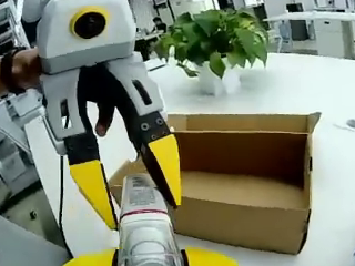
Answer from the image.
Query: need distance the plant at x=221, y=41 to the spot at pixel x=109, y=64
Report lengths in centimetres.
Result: ~56.0 centimetres
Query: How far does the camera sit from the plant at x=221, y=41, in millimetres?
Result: Looks like 657 millimetres.
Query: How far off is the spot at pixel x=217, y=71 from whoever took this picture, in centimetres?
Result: Around 63.9 centimetres.
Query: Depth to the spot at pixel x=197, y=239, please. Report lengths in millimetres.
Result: I'd say 318 millimetres.
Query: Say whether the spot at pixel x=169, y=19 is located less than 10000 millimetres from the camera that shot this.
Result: yes
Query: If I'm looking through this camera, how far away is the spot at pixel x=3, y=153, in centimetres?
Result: I'd estimate 207.9 centimetres.
